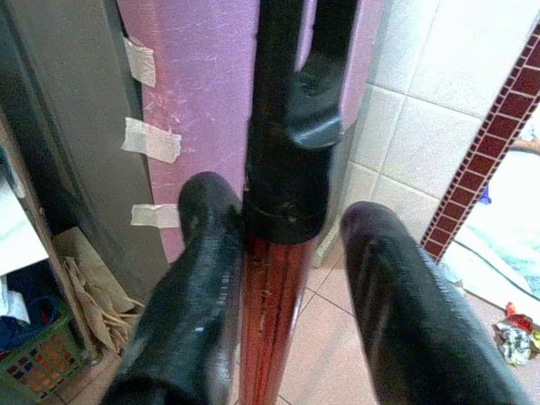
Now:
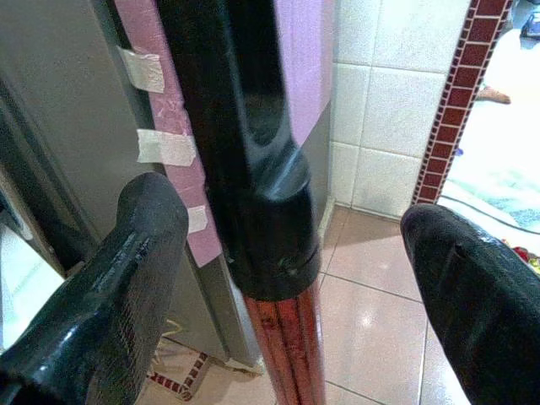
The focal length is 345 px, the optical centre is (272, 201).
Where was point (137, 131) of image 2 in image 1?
[126, 119]
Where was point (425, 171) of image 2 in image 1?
[441, 214]
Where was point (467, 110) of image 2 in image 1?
[497, 160]
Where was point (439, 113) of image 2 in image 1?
[467, 158]
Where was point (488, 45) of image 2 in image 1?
[533, 98]
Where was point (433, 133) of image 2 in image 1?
[456, 177]
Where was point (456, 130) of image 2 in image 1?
[481, 179]
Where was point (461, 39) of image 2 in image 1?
[505, 86]
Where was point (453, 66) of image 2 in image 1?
[491, 112]
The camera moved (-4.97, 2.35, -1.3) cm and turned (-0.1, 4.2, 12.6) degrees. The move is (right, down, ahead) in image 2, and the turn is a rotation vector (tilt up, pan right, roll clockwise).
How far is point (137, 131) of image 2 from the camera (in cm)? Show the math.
Match in image 1: (126, 119)
Lens distortion: small
Without the rotation = (126, 119) rotated by (0.1, -4.2, -12.6) degrees = (80, 153)
Shift in x = 80 - 137 = -57 px
Pixels from centre = 80 - 272 = -192 px
Depth = (focal length · move right - pixels from centre · move ahead) / shift = (345 · (-4.97) - (-192) · (-1.3)) / (-57) = (-1714.65 - 249.6) / (-57) = -1964.25 / (-57) = 34.5 cm
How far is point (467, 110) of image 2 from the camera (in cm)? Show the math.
Match in image 1: (497, 160)
Lens distortion: small
Without the rotation = (497, 160) rotated by (0.1, -4.2, -12.6) degrees = (449, 118)
Shift in x = 449 - 467 = -18 px
Pixels from centre = 449 - 272 = 177 px
Depth = (focal length · move right - pixels from centre · move ahead) / shift = (345 · (-4.97) - 177 · (-1.3)) / (-18) = (-1714.65 - (-230.1)) / (-18) = -1484.55 / (-18) = 82.5 cm
